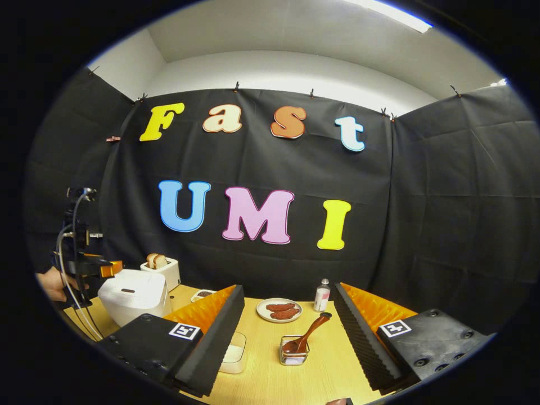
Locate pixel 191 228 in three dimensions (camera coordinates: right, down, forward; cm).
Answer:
(-44.1, 15.8, 93.4)

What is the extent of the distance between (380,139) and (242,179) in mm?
897

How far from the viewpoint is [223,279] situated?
3.036 ft

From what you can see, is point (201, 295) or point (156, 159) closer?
point (201, 295)

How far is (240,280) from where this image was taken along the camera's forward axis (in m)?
0.919

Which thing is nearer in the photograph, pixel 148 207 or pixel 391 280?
pixel 391 280

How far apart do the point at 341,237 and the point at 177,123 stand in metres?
1.245

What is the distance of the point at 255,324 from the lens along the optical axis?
1.833 ft

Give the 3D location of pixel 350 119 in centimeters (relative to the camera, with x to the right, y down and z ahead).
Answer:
(48.4, -58.9, 92.8)

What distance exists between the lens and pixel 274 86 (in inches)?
38.37

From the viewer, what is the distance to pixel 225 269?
928 mm

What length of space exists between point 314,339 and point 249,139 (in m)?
1.087

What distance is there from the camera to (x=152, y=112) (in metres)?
0.895

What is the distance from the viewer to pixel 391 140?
0.926 m

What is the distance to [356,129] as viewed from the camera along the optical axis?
0.925 metres

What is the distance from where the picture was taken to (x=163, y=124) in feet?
3.009

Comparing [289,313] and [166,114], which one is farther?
[166,114]

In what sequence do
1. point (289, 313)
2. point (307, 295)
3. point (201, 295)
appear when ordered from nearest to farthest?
point (289, 313)
point (201, 295)
point (307, 295)

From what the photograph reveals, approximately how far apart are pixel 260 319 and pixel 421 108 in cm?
152.8

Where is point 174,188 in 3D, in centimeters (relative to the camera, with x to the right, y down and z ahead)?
(-54.9, -9.4, 92.6)

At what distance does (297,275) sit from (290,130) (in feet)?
2.991

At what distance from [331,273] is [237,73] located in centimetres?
160.3

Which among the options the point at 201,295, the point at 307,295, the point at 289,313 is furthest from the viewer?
the point at 307,295
